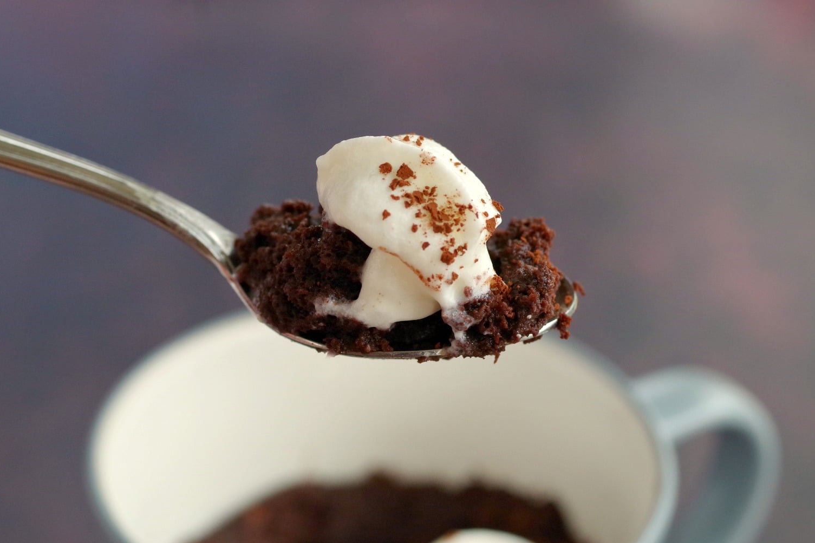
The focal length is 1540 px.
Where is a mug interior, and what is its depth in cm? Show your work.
Location: (359, 427)
Endpoints: (98, 431), (647, 436)
Apparent span = sqrt((647 - 98)**2 + (436 - 431)**2) = 549 px
True span ~ 8.3 cm
Distance from the camera = focal length * true span / apparent span = 1540 * 8.3 / 549 = 23.3 cm
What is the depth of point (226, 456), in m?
0.23
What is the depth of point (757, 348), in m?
0.31
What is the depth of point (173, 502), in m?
0.23
